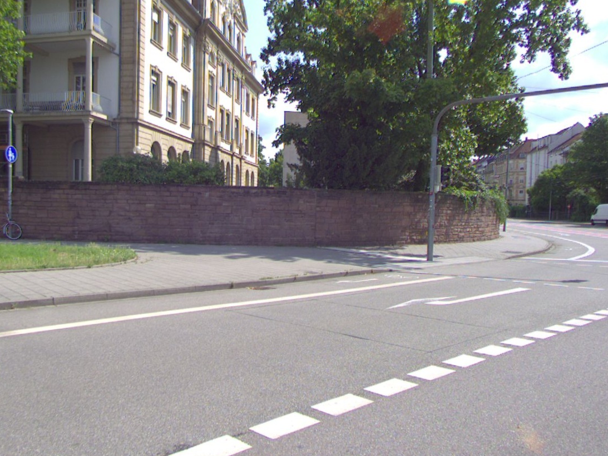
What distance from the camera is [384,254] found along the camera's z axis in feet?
67.0

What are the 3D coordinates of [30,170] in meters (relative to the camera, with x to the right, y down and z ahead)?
(-17.11, -3.49, 32.49)

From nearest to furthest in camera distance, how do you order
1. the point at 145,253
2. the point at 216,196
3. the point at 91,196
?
the point at 145,253, the point at 91,196, the point at 216,196

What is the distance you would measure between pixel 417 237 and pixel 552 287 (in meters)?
13.5

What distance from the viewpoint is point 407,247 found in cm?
2384

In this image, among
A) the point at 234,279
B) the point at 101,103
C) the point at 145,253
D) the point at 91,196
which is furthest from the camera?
the point at 101,103

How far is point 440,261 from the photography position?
1921 centimetres

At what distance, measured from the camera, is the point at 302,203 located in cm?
2263

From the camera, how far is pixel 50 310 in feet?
26.5

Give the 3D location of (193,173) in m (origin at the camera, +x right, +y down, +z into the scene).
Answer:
(-4.33, -2.05, 21.28)

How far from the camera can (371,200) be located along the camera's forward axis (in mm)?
24440

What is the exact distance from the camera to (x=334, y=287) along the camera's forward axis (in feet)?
39.1

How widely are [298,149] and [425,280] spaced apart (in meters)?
11.4

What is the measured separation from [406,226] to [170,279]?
16411mm

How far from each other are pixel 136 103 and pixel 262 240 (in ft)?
48.9

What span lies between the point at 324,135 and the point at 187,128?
2100 centimetres

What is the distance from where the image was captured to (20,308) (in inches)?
318

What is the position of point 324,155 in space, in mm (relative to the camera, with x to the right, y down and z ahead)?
(752, -2785, 22614)

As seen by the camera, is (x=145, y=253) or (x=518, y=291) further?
(x=145, y=253)

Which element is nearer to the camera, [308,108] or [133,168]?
[133,168]

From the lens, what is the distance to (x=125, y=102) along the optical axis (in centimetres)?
3155

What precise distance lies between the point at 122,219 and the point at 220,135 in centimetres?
2839

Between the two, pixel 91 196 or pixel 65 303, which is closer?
pixel 65 303
